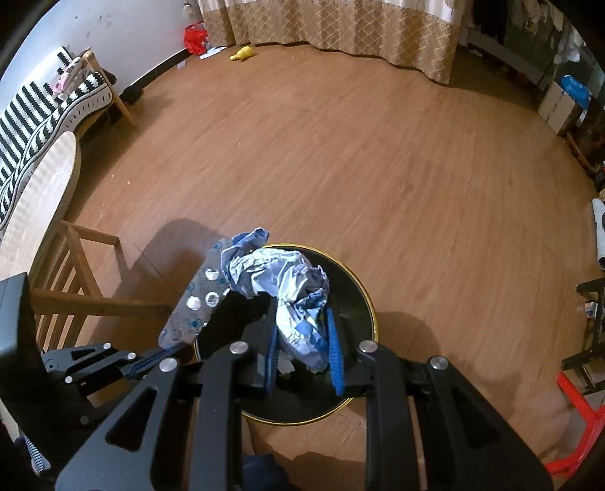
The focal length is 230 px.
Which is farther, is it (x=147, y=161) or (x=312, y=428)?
(x=147, y=161)

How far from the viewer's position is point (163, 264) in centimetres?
62.3

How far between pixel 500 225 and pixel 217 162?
1022 mm

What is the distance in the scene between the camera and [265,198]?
0.674m

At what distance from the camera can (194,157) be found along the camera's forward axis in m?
0.786

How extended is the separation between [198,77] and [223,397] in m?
1.748

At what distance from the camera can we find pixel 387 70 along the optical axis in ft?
3.148

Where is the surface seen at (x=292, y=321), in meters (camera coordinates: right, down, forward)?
(-0.005, 0.033, 0.099)

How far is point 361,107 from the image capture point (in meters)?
0.818

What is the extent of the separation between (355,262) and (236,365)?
0.533 metres

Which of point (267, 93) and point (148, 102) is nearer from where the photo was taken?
point (267, 93)

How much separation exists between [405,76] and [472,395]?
1.413 meters

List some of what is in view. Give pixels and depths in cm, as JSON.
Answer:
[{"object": "blister packs", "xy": [193, 302], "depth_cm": 17.2}, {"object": "crumpled wrapper", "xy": [279, 279], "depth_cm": 11.9}]

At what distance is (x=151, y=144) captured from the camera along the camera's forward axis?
88.1cm

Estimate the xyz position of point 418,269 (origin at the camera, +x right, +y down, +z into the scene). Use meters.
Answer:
(0.299, 0.059, 0.556)

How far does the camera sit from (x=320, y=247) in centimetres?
60.0

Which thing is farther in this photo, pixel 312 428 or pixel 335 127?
pixel 335 127

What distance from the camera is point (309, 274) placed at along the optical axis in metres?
0.113
